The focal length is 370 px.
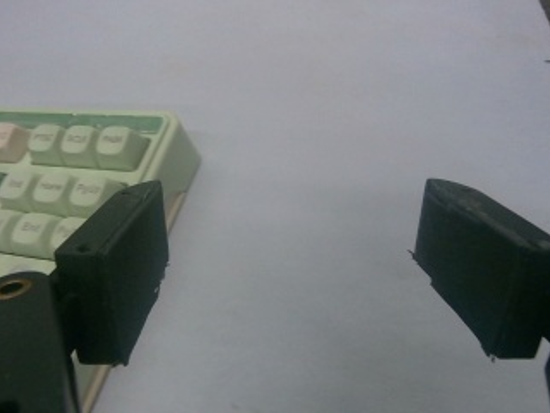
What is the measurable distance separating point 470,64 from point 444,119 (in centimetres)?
5.4

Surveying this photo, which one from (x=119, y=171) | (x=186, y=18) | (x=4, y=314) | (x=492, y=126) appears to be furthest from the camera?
(x=186, y=18)

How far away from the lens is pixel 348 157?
19.3cm

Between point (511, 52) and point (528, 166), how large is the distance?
3.72 inches

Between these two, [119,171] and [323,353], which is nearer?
[323,353]

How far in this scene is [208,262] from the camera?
167 millimetres

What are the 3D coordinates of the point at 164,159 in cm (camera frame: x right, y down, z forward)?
(-5.1, -2.2, 17.1)

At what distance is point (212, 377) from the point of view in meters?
0.137

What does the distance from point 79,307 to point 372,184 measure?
142 millimetres

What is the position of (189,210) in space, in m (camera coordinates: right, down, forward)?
(-0.042, 0.002, 0.185)

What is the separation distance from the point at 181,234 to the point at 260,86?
0.377ft

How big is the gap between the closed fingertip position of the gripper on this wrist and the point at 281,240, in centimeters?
5.7

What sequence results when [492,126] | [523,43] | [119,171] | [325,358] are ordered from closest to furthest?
[325,358] → [119,171] → [492,126] → [523,43]

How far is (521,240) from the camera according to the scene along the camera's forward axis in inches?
2.78

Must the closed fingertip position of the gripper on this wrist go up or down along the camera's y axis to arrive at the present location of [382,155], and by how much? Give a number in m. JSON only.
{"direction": "up", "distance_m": 0.032}

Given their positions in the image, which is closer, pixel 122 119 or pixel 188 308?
pixel 188 308

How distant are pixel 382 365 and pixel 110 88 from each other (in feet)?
0.806

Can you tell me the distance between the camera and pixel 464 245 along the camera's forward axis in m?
0.083

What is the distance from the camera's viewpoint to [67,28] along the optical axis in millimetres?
333

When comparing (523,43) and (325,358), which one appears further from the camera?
(523,43)

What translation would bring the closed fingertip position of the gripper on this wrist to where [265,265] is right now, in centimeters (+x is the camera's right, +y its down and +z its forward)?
(-1.0, 1.9, 4.9)

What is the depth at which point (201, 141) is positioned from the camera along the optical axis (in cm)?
21.5

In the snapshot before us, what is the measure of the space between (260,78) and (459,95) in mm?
120

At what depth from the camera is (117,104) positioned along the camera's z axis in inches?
9.82

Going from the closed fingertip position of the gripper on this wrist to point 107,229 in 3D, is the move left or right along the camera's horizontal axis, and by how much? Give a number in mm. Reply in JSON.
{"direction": "left", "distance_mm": 40}

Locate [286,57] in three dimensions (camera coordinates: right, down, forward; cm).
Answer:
(0.7, -10.2, 25.5)

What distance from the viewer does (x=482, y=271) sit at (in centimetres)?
7.8
